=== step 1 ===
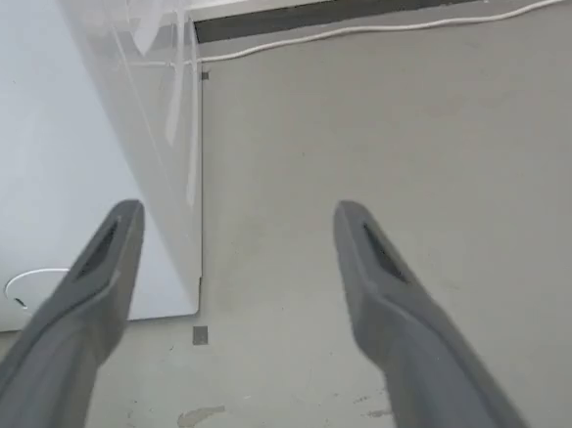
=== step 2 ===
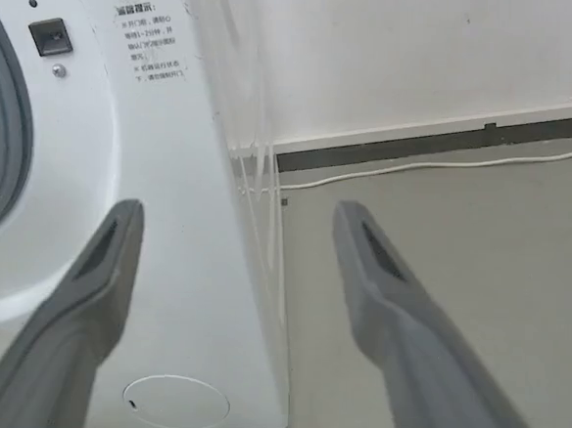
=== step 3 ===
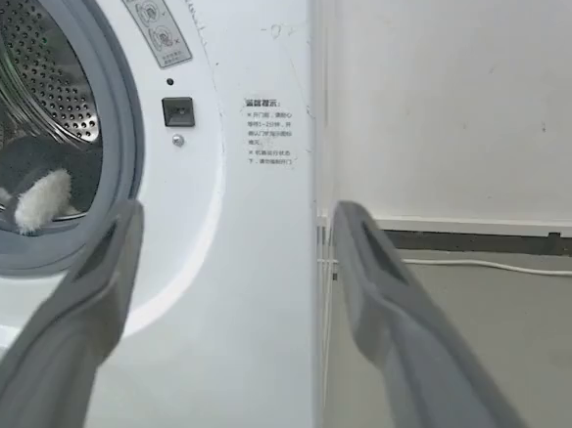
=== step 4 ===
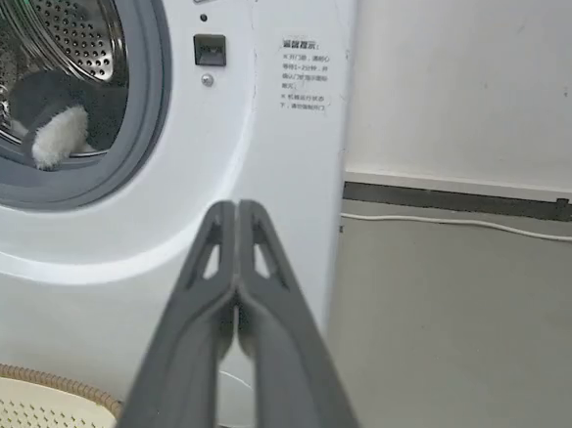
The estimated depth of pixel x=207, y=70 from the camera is 13.1 inches.
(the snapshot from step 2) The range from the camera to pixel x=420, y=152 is 37.0 inches.
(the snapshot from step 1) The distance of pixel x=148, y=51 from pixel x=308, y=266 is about 11.6 inches.
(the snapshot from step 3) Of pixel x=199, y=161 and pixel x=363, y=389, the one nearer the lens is pixel x=199, y=161.
